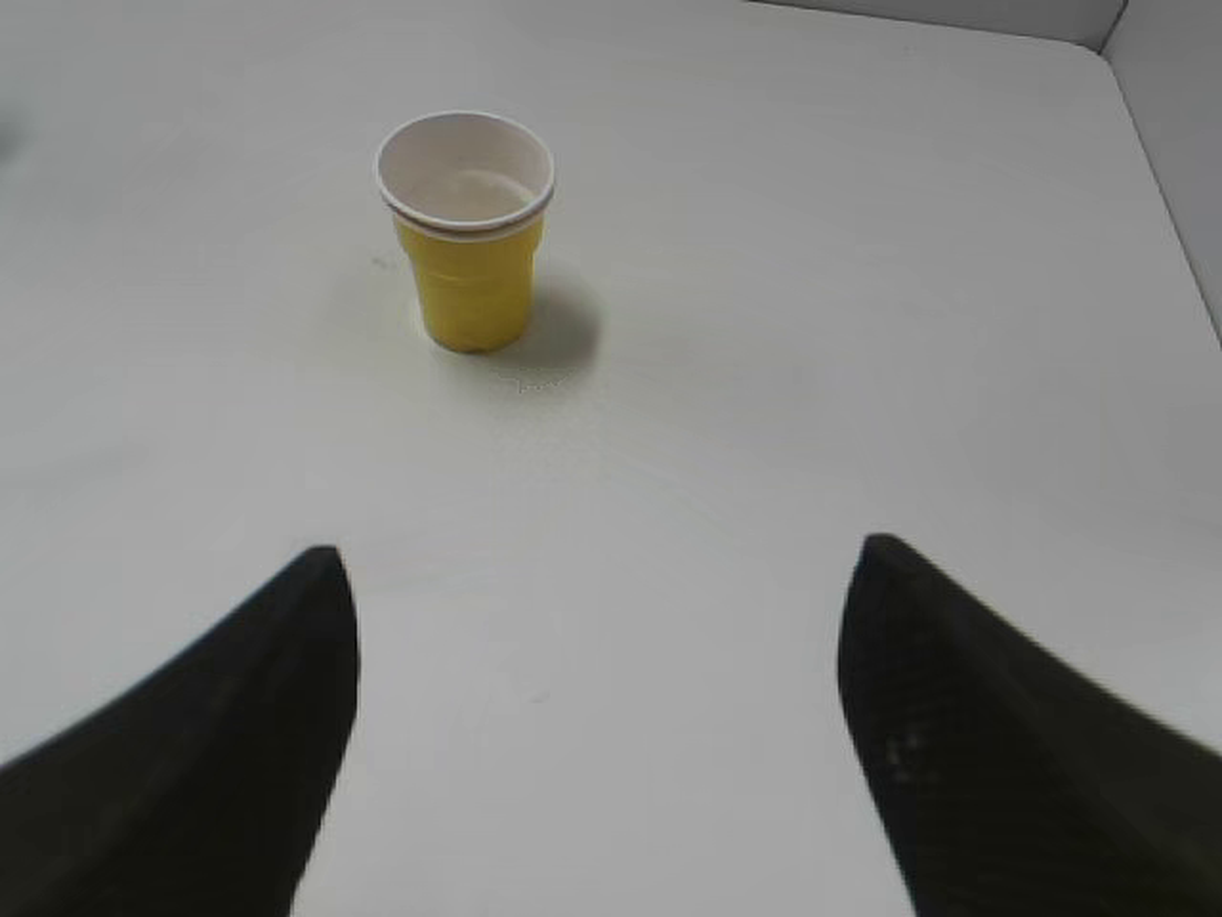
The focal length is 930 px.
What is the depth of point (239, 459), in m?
0.37
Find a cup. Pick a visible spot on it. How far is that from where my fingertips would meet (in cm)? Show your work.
Where the fingertips would meet: pixel (606, 620), depth ≈ 12.1 cm
Cup: pixel (464, 176), depth ≈ 39.7 cm
Forward = object depth - fingertip depth = 39.7 - 12.1 = 27.6 cm
Right of the fingertips ≈ -6.2 cm
Down from the fingertips ≈ -13.0 cm
Distance = √(forward² + right² + down²) = √(27.6² + (-6.2)² + (-13.0)²) = 31.1 cm
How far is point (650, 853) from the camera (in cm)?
29.2
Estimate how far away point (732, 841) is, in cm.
29.6
